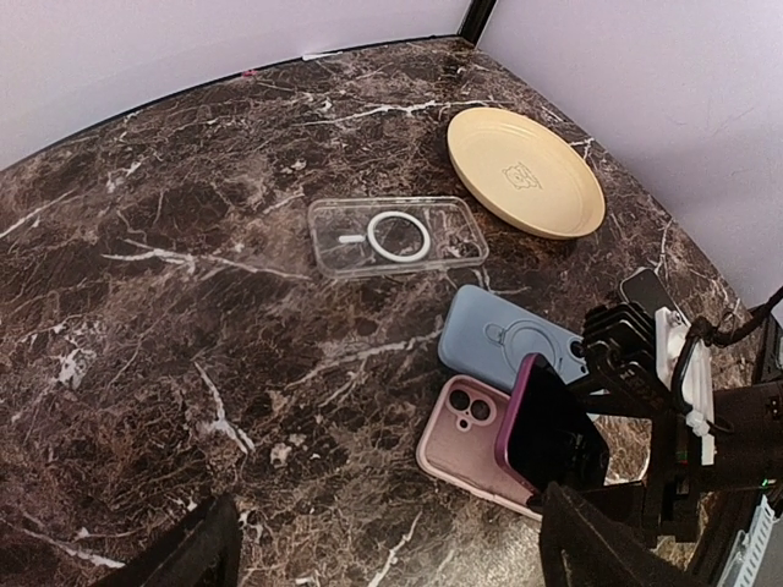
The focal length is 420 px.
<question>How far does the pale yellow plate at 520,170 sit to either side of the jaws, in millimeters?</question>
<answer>right: 155 millimeters</answer>
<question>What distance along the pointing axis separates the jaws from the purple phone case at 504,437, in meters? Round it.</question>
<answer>0.09 meters</answer>
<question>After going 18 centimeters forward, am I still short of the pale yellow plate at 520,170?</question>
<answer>yes</answer>
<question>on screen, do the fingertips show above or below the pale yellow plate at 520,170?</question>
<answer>below</answer>
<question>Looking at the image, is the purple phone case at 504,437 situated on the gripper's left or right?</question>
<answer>right</answer>
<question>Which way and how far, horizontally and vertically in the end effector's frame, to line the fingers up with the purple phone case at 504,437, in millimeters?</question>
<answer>right: 59 millimeters, down: 58 millimeters</answer>
